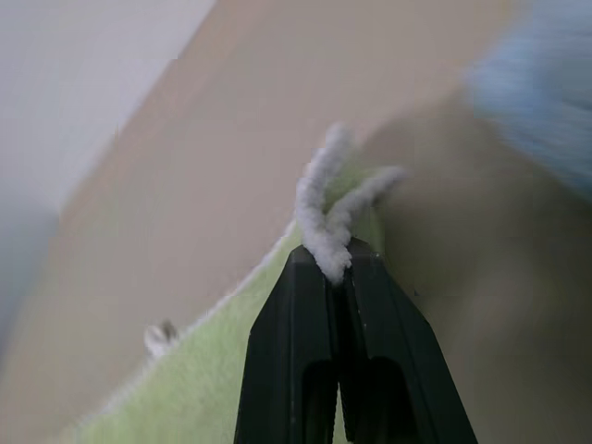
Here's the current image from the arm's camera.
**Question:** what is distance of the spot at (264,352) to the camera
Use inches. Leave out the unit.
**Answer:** 2.4

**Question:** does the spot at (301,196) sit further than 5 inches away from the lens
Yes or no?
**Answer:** no

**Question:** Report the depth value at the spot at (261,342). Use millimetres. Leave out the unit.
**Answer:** 63

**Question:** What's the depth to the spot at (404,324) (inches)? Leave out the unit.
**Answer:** 2.5

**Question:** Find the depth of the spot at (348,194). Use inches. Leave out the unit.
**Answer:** 4.1

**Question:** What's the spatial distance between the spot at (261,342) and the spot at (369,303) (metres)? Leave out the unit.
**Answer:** 0.021

